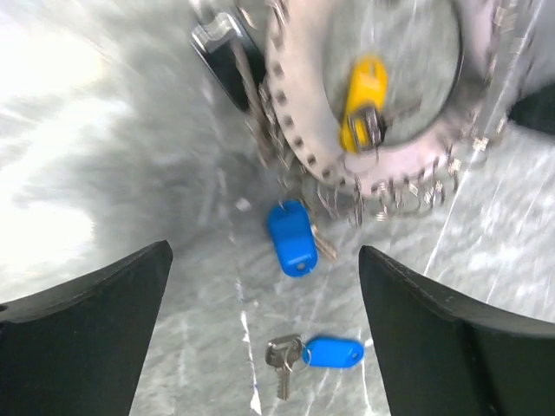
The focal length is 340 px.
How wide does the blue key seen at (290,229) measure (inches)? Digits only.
0.8
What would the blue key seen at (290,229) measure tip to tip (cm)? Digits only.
4.0
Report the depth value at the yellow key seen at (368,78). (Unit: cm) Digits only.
16.5
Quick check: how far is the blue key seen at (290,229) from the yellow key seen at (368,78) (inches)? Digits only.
3.3
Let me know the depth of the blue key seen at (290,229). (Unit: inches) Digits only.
6.9
